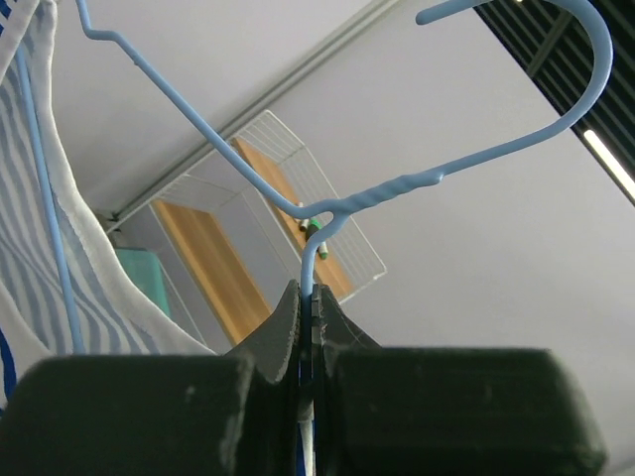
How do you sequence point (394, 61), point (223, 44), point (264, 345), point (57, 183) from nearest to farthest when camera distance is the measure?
point (264, 345) → point (57, 183) → point (223, 44) → point (394, 61)

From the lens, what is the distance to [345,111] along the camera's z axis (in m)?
0.851

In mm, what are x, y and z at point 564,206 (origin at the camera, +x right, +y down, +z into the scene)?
(464, -63, 729)

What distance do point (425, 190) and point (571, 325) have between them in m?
0.373

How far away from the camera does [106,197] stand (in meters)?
0.901

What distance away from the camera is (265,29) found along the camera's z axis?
0.716 meters

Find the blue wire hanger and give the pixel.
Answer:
[397,188]

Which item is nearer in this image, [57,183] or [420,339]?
[57,183]

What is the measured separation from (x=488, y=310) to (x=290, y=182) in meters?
0.470

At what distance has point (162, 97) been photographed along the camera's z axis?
0.724m

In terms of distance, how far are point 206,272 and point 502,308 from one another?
55.8cm

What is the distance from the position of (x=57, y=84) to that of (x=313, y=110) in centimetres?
48.5

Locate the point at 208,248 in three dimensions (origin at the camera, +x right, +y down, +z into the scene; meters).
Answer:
(-0.196, 0.015, 0.695)

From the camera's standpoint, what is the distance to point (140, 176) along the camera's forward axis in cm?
90.4

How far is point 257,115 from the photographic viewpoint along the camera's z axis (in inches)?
35.47

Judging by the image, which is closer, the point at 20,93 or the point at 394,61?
the point at 20,93

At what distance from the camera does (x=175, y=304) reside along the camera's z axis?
0.852 m

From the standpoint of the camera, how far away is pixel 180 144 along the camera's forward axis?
88.6 cm
